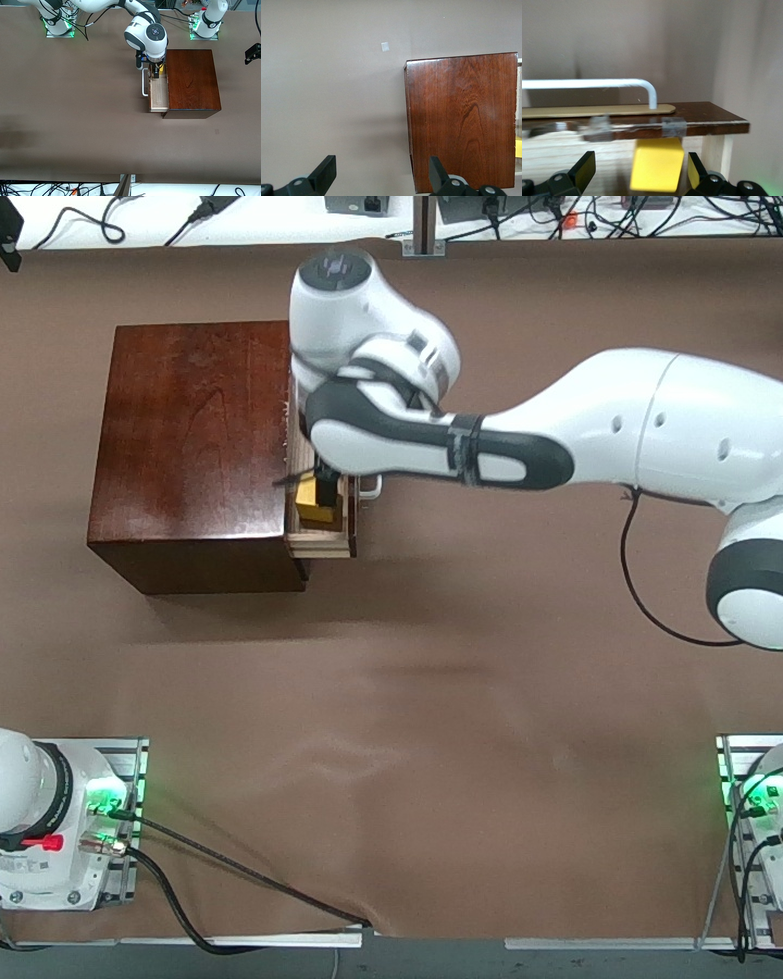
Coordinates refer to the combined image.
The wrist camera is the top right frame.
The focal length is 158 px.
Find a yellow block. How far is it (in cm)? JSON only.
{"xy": [656, 170], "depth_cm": 16.6}
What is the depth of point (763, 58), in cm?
32.2
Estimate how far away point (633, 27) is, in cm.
28.6
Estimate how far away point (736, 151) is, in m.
0.38
